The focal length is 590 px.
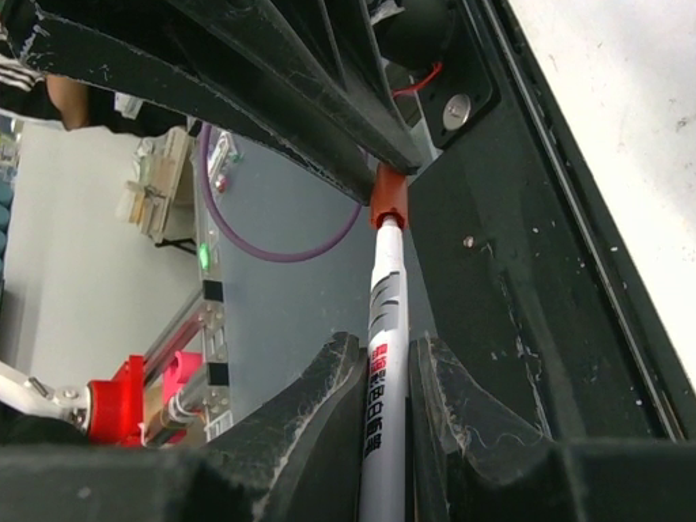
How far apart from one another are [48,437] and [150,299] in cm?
168.0

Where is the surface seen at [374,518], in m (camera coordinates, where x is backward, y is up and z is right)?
(-0.094, -0.041, 0.004)

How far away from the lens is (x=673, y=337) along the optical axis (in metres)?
0.29

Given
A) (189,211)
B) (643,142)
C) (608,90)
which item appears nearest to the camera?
(643,142)

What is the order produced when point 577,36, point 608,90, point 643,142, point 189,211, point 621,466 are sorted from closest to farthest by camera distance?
point 621,466 < point 643,142 < point 608,90 < point 577,36 < point 189,211

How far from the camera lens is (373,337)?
139 mm

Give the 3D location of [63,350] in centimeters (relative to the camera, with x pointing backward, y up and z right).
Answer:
(-228.9, -33.4, -105.8)

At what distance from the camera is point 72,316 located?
2375 mm

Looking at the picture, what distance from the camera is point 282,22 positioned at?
179 millimetres

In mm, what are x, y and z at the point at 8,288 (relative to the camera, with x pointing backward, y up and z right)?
(-2316, -106, -1266)

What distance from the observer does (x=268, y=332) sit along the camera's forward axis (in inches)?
27.14

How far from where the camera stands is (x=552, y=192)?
378 mm

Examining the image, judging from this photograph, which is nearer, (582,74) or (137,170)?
(582,74)

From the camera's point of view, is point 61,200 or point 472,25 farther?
point 61,200

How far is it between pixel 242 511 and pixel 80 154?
3.00m

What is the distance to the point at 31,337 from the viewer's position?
2262 mm

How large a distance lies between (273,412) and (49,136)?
3.00 metres

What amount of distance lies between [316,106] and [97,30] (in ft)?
0.21

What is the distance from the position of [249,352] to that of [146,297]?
6.472 feet

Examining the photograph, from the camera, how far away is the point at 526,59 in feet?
1.40

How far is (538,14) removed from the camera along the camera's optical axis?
16.35 inches

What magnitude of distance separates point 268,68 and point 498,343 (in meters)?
0.27

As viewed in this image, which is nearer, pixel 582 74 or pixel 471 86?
pixel 582 74
